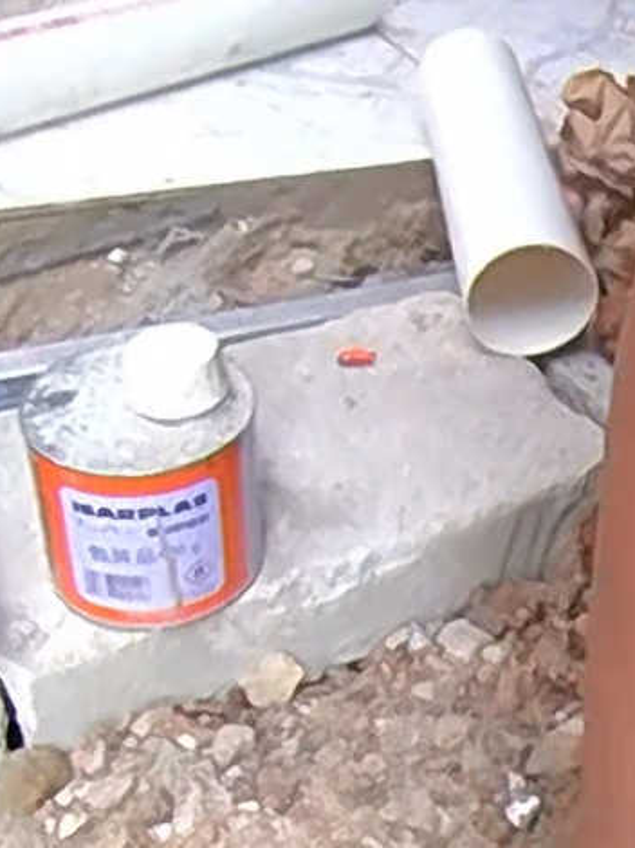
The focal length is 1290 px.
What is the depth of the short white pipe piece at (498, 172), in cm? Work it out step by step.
Edge pixels: (458, 29), (546, 352)
Actual size ≈ 21.8 cm
Size in pixels = sqrt((546 - 458)^2 + (352 - 29)^2) = 335 px
Depth = focal length * actual size / size in pixels = 1290 * 21.8 / 335 = 83.9 cm
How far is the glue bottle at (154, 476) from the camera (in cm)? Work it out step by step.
Edge pixels: (145, 328), (143, 630)
Actual size ≈ 13.4 cm
Size in pixels = sqrt((145 - 143)^2 + (630 - 328)^2) = 302 px
Depth = focal length * actual size / size in pixels = 1290 * 13.4 / 302 = 57.2 cm
